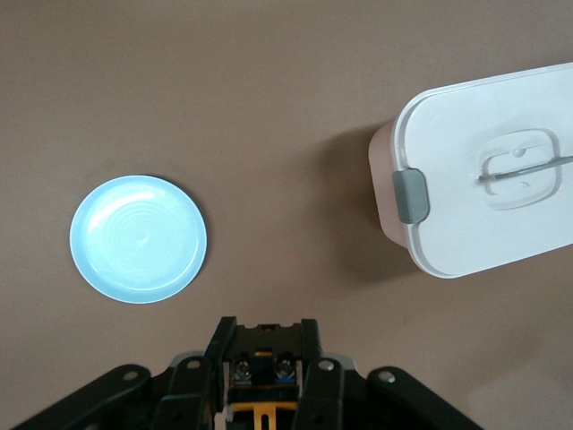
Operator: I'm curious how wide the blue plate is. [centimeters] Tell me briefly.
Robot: My estimate is 18.8 centimetres.
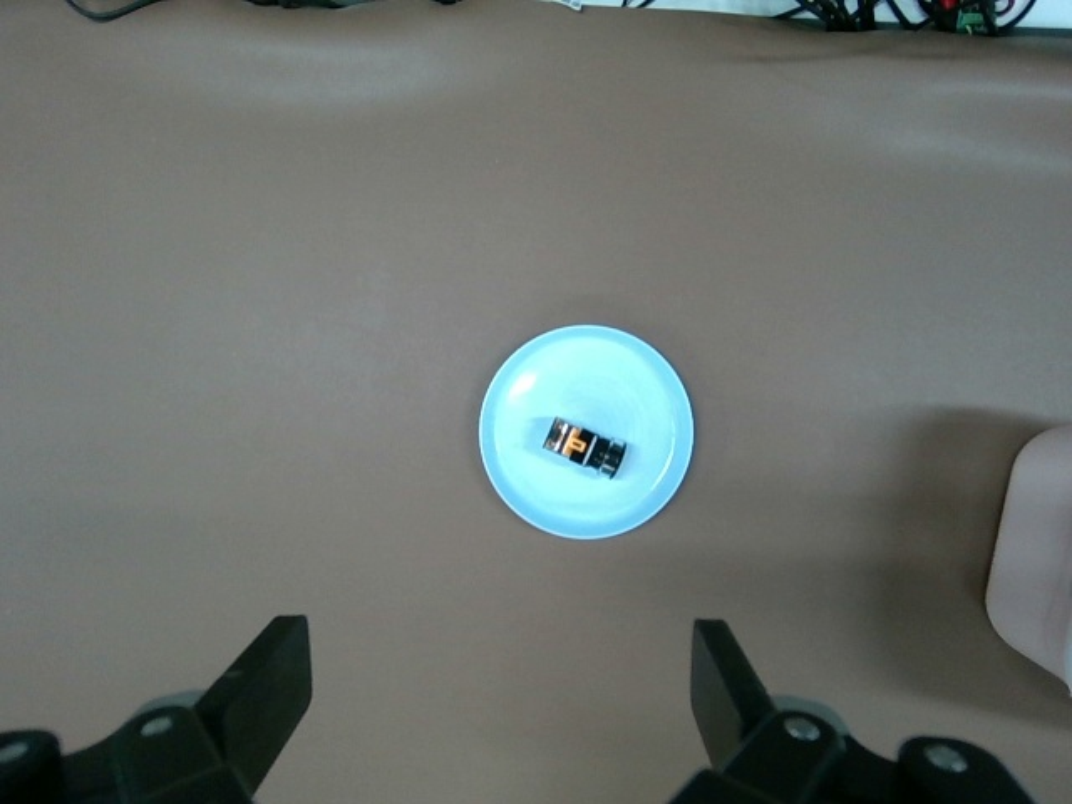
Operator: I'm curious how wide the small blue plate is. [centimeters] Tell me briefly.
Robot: My estimate is 18.7 centimetres.
